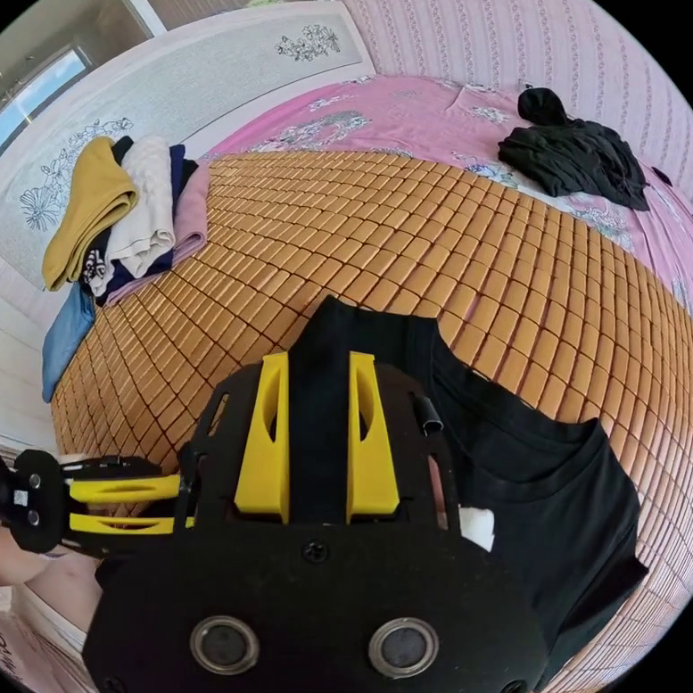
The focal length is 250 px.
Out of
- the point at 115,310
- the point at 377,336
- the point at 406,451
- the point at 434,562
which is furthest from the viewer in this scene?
the point at 115,310

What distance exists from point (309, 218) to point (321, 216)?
1.8 centimetres

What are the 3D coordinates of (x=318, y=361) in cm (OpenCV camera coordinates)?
(-2.5, 1.4, 22.3)

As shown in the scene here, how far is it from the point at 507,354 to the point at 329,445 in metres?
0.18

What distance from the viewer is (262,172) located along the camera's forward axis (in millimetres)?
463

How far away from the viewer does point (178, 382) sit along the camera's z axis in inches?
10.04

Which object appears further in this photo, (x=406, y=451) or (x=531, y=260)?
(x=531, y=260)

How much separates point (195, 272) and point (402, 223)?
31.9 cm

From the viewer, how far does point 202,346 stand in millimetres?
271

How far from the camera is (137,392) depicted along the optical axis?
0.847 feet

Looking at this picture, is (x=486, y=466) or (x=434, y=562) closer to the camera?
(x=434, y=562)

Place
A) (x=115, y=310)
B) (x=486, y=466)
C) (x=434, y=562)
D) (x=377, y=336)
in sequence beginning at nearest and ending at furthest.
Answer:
(x=434, y=562) → (x=486, y=466) → (x=377, y=336) → (x=115, y=310)

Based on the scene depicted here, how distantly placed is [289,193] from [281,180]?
0.08 metres

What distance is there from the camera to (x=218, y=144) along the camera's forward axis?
631 millimetres

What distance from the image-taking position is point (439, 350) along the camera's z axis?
0.701ft

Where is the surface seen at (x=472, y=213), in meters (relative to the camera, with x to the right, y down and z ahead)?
(0.176, -0.180, 0.295)

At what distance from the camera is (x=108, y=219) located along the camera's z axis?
0.806 ft

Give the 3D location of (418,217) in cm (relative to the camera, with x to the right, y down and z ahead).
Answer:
(9.9, -17.0, 30.1)

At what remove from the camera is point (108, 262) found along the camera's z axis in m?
0.28

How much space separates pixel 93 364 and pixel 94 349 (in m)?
0.04

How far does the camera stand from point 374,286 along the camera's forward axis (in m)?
0.26

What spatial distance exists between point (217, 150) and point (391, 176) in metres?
0.70

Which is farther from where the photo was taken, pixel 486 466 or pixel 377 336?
pixel 377 336
